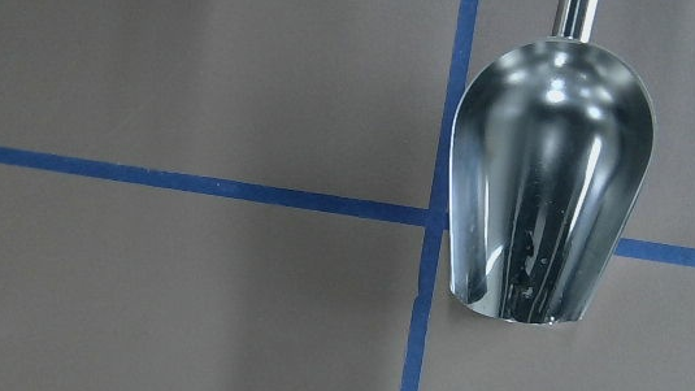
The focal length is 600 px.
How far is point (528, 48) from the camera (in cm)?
28.6
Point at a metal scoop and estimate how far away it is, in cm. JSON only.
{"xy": [554, 137], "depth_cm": 29.9}
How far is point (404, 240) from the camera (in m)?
0.338
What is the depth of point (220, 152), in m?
0.347
